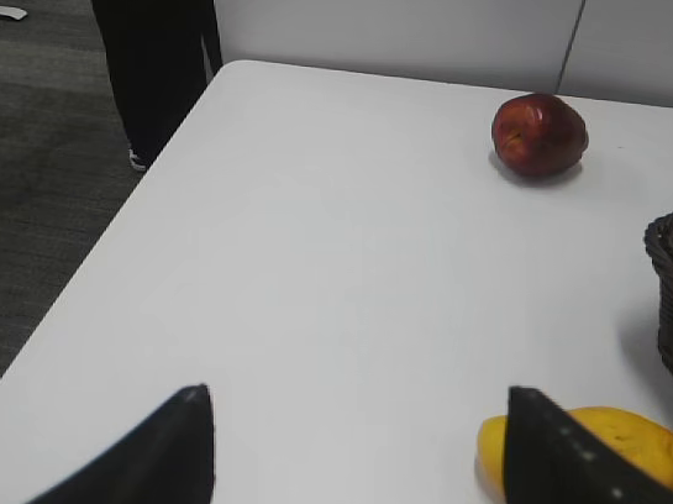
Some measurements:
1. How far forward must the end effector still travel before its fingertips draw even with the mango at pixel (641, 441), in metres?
0.182 m.
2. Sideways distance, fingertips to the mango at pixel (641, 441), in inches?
6.3 in to the right.
